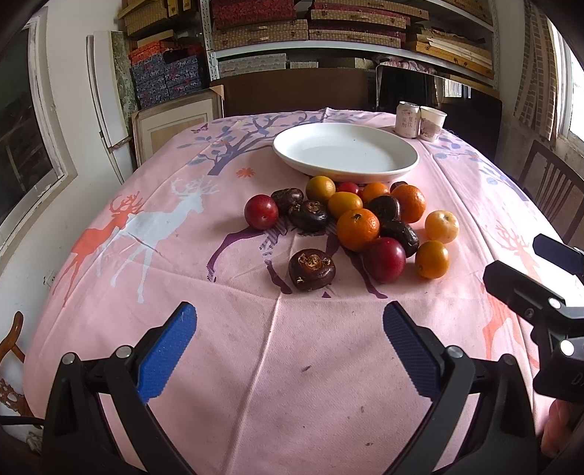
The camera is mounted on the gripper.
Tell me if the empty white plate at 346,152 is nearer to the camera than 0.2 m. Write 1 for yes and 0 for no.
0
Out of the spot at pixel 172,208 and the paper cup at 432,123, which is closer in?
The spot at pixel 172,208 sits closer.
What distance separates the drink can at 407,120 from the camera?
Depth: 0.458 m.
